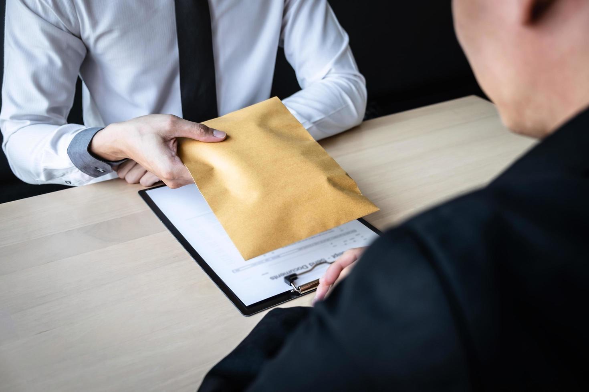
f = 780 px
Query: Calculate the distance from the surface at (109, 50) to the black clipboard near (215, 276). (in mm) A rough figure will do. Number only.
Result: 572
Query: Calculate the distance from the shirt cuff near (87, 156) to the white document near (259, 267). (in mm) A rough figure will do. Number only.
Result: 374
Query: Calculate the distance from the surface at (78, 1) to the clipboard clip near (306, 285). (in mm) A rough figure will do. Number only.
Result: 654
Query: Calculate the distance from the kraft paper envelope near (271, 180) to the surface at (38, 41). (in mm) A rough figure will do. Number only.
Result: 521
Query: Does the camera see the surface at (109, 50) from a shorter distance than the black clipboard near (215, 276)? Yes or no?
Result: No
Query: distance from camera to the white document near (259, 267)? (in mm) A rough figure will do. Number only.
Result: 1022
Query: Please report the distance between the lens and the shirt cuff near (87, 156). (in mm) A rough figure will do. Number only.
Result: 1219
